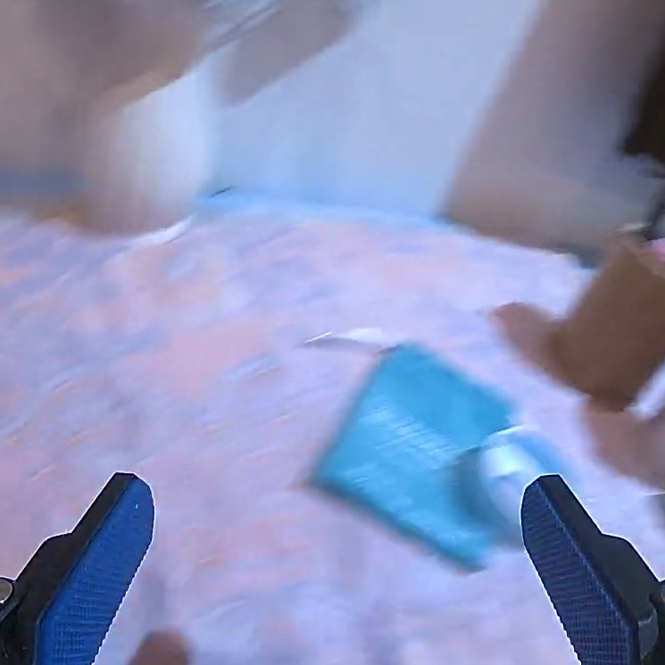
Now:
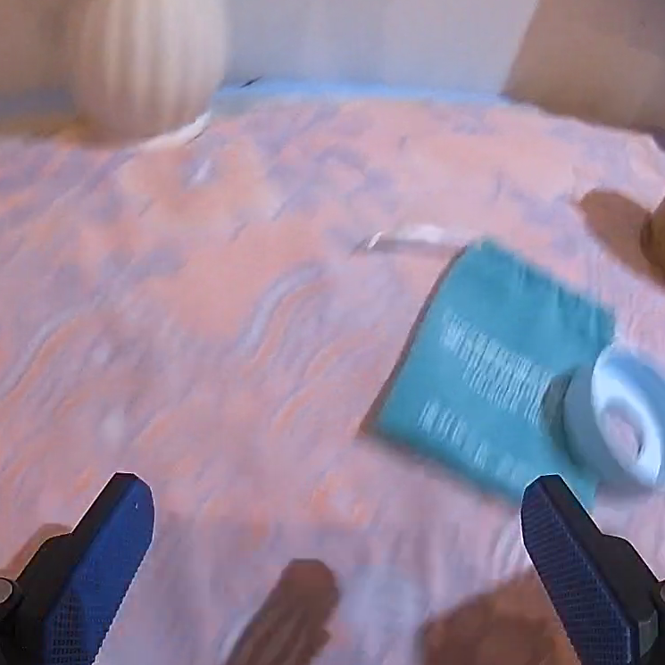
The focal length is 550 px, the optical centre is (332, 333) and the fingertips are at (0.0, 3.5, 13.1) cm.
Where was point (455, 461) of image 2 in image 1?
[381, 509]
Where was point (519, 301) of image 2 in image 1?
[437, 392]
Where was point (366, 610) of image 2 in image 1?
[312, 618]
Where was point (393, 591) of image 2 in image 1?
[332, 603]
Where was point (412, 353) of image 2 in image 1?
[347, 427]
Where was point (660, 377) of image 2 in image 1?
[557, 455]
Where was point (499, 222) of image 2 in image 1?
[423, 328]
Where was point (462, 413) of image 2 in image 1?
[387, 474]
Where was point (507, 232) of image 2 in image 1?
[430, 337]
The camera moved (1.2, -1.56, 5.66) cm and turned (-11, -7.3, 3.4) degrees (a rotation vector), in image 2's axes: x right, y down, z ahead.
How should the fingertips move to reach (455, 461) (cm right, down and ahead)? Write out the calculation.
Same point in image 1: (381, 509)
Lens distortion: small
Without the rotation = (381, 509) rotated by (11, 7.3, -3.4) degrees = (457, 395)
Shift in y = 395 - 461 = -66 px
Pixels from centre = 395 - 333 = 62 px
Depth = (focal length · move down - pixels from centre · move ahead) / shift = (550 · (-1.56) - 62 · 5.66) / (-66) = (-858 - 350.92) / (-66) = -1208.92 / (-66) = 18.3 cm
Right of the camera ≈ 4.3 cm
Down from the camera ≈ 4.4 cm
From the fingertips = (right, down, depth) - fingertips = (4.3, 4.4, 18.3) - (0.0, 3.5, 13.1) = (4.3, 0.9, 5.2) cm
Would closing now pinch that exact spot? no
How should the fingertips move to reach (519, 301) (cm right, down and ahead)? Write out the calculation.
Same point in image 1: (437, 392)
Lens distortion: too large to triangulate
Depth by eye ≈ 25.0 cm
Right of the camera ≈ 8.9 cm
Down from the camera ≈ -1.5 cm
From the fingertips = (right, down, depth) - fingertips = (8.9, -1.5, 25.0) - (0.0, 3.5, 13.1) = (8.9, -5.0, 11.9) cm
Would closing now pinch that exact spot? no
